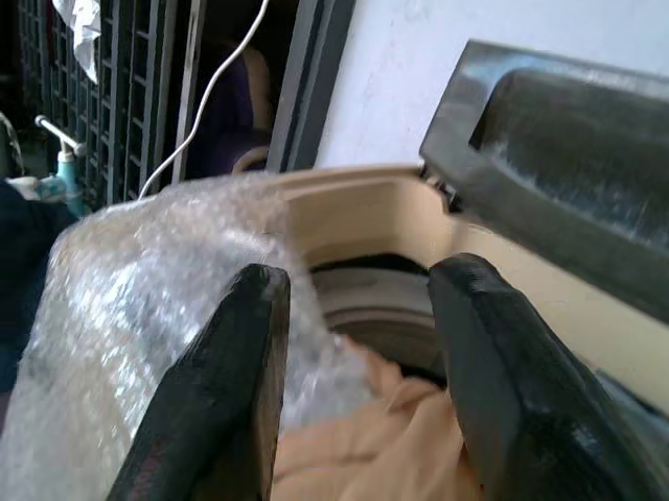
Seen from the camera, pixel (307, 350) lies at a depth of 7.2 inches.
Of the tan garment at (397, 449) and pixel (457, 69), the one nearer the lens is the tan garment at (397, 449).
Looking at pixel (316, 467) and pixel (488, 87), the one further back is pixel (488, 87).
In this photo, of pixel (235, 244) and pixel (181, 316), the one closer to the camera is pixel (181, 316).
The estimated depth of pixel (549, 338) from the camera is 2.5 inches.
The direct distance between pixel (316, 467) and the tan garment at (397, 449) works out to 1.2 inches.
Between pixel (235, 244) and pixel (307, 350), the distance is 3.6 inches.
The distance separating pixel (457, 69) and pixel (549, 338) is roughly 18.5 inches.
